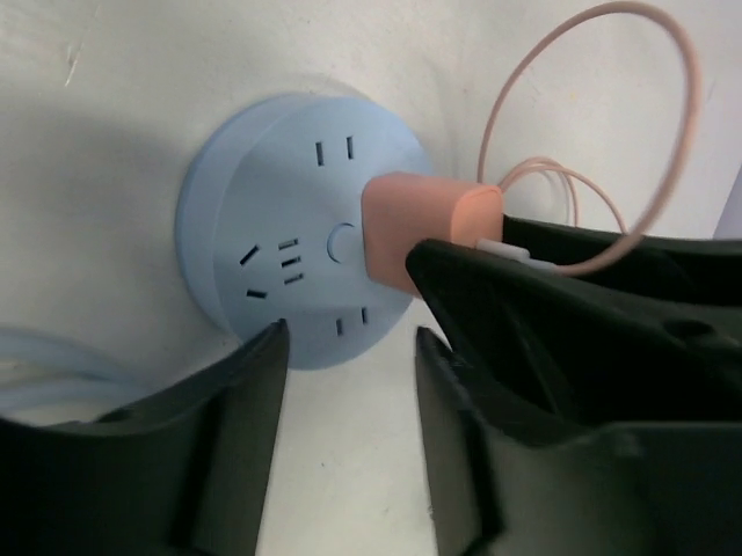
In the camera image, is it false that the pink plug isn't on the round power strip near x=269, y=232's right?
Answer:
yes
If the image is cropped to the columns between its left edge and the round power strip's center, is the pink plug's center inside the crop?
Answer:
no
